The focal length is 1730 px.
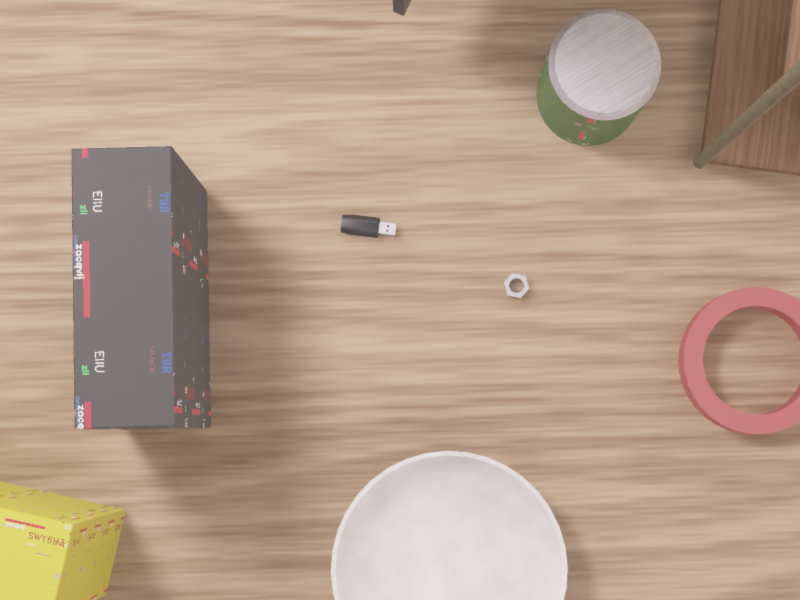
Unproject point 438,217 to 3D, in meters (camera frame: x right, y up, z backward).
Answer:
(0.027, 0.059, -1.233)

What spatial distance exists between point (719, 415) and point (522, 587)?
7.14 inches

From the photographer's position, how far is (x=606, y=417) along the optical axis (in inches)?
48.12

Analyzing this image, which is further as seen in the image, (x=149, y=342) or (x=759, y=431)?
(x=759, y=431)

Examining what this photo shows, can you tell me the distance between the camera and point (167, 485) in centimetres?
121.9

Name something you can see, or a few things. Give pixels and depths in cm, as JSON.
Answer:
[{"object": "can", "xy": [597, 76], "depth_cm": 113.0}]

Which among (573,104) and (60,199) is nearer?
(573,104)

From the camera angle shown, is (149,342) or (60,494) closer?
(149,342)

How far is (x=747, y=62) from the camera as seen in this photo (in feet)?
4.038

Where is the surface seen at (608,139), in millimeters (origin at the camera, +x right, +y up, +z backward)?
(147, 113, -1218)

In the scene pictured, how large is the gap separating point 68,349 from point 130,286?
8.26 inches

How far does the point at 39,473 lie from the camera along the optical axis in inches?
48.00

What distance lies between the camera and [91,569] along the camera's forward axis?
1.125 m

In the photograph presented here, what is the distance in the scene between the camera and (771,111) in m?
1.228

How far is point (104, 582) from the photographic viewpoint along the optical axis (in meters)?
1.193

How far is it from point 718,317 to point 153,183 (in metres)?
0.413

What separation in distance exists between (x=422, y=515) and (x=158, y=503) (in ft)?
0.610

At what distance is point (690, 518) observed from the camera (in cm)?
121.7
